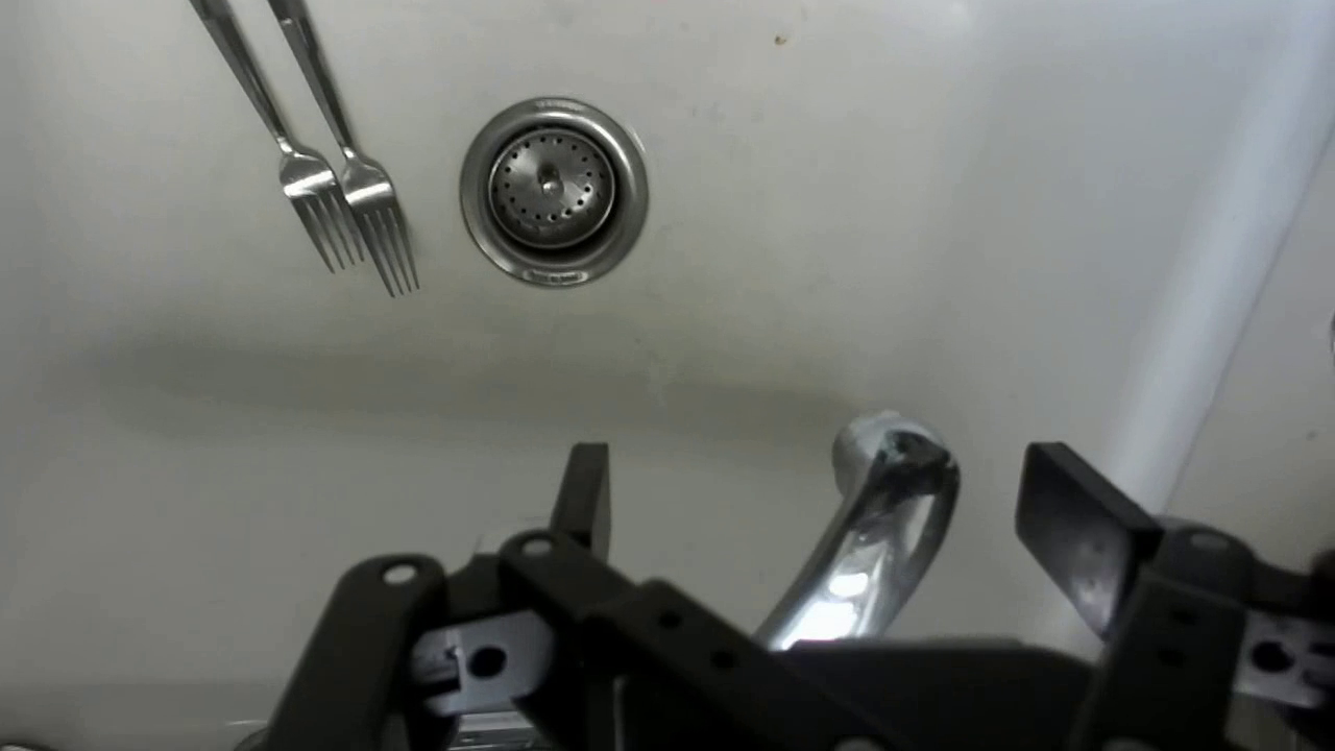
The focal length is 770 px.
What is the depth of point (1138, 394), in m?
0.583
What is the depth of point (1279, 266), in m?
0.537
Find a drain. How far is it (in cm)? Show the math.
Pixel: (554, 184)
Opposite edges: (554, 99), (554, 286)
Size in the image = 286 − 99 = 187 px
True size ≈ 11.5 cm
Distance from the camera = focal length × true size / size in the image = 770 × 11.5 / 187 = 47.4 cm
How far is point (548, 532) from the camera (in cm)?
11.9
